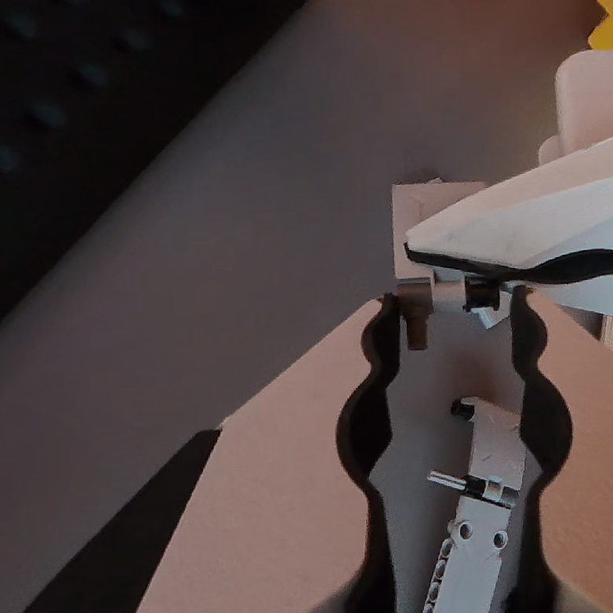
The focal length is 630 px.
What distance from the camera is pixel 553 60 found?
365mm

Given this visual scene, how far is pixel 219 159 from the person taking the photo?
0.267m

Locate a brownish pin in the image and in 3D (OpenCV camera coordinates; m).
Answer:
(415, 324), at (0.027, 0.004, 0.145)

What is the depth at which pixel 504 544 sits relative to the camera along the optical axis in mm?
225

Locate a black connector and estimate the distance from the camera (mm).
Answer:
[478, 296], 143 mm

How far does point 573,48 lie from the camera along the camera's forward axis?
376 mm
